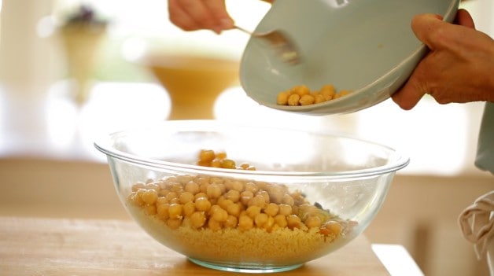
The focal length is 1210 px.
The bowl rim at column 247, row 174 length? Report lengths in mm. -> close to 298 mm
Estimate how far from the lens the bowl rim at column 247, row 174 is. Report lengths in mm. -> Depth: 1113 mm.
